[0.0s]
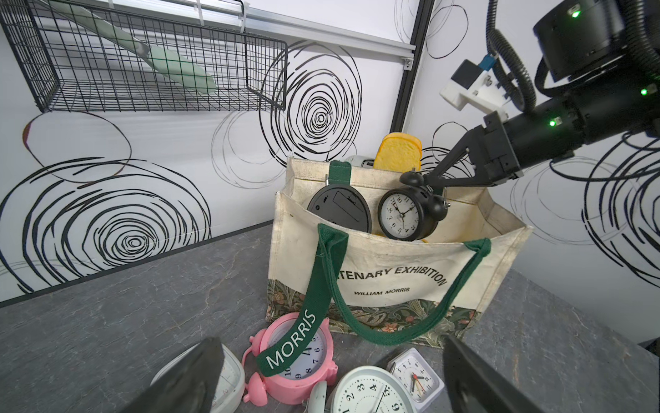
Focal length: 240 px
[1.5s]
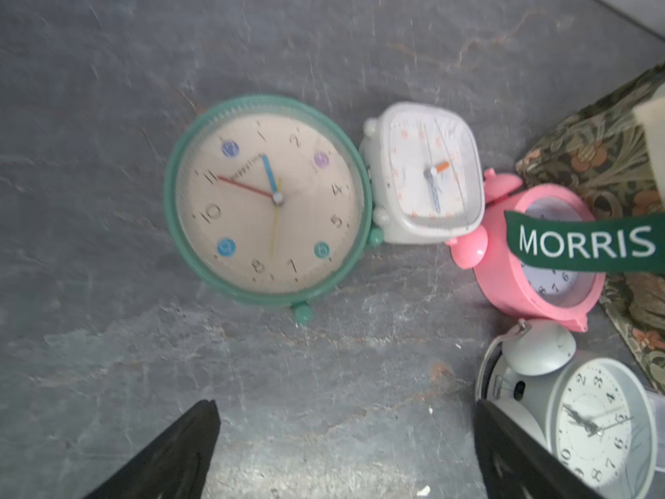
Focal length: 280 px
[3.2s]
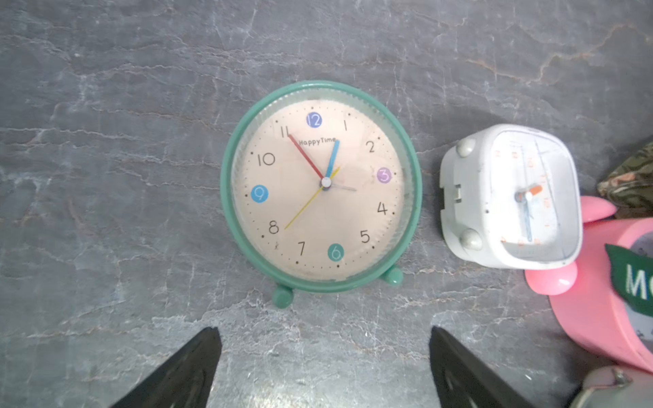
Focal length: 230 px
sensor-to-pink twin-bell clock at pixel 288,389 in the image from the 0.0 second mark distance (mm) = 298
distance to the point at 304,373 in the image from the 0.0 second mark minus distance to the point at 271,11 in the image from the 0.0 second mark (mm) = -121
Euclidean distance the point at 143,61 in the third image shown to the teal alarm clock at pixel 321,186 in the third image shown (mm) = 161
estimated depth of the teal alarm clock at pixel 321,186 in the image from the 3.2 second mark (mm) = 144
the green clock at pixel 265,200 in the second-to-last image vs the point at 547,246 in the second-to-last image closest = green clock at pixel 265,200 in the second-to-last image
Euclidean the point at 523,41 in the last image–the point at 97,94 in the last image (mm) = 371
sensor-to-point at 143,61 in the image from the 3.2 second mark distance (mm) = 169
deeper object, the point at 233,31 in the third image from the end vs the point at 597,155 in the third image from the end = point at 597,155 in the third image from the end
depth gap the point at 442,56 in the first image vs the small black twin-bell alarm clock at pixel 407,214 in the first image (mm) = 339
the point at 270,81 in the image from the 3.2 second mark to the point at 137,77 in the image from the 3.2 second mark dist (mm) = 96
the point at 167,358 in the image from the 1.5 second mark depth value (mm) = 180
